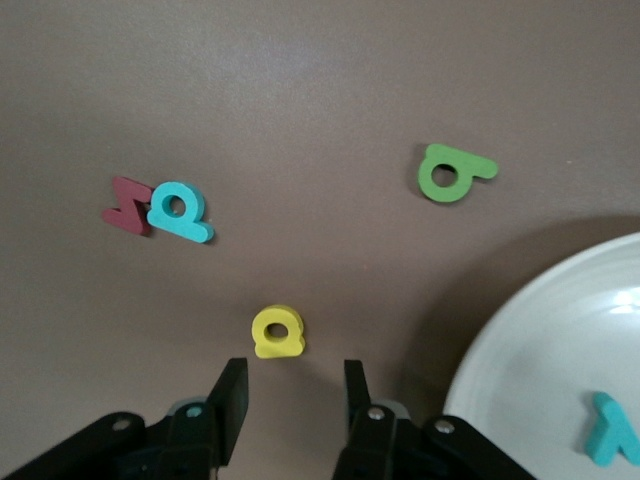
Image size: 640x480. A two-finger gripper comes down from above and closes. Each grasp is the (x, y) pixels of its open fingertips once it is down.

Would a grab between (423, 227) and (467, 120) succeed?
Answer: Yes

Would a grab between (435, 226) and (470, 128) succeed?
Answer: Yes

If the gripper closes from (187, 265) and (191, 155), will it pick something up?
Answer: Yes

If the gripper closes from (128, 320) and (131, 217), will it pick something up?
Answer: No

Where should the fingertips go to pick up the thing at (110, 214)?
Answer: [[158, 256], [163, 158]]

